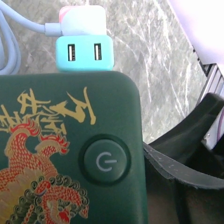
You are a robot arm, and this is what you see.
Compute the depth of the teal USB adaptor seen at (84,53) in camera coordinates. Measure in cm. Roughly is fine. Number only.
12
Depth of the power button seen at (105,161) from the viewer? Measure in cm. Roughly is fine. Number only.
7
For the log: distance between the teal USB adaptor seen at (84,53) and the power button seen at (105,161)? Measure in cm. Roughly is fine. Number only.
7
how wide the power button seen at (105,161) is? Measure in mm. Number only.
15
